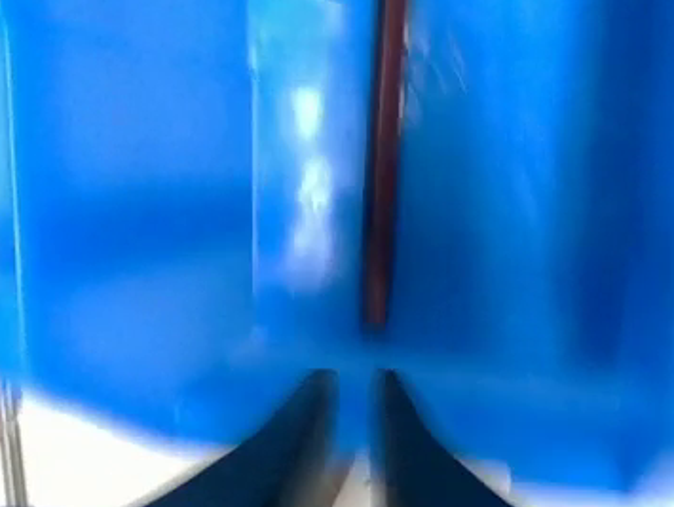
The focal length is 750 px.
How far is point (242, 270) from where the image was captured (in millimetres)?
254

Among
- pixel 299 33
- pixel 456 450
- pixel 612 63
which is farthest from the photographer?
pixel 299 33

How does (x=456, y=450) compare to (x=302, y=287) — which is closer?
(x=456, y=450)

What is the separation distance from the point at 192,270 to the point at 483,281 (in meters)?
0.09

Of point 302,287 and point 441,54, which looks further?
point 302,287

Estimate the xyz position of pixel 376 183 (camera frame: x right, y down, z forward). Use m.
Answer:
(0.013, -0.023, 0.245)

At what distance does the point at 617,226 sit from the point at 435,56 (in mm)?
77

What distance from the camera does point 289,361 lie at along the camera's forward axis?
25.0 centimetres

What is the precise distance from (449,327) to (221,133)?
0.311 ft

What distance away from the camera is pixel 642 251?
0.721ft

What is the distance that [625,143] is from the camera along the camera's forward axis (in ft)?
0.72

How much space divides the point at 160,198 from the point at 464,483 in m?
0.14

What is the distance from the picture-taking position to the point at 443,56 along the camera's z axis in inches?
9.20

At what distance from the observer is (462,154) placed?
9.27 inches

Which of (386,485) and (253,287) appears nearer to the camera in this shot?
(386,485)

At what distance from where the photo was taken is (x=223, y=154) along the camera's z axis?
237 mm

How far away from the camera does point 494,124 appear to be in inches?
9.10

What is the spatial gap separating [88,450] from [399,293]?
146 millimetres

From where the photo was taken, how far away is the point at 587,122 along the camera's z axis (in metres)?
0.22

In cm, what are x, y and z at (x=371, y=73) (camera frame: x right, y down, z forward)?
(1.1, -5.7, 24.1)

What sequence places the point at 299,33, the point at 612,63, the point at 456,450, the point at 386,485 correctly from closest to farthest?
the point at 386,485
the point at 456,450
the point at 612,63
the point at 299,33

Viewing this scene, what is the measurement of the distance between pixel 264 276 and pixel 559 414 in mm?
110

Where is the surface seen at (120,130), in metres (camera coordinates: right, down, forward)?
(-0.053, -0.030, 0.188)
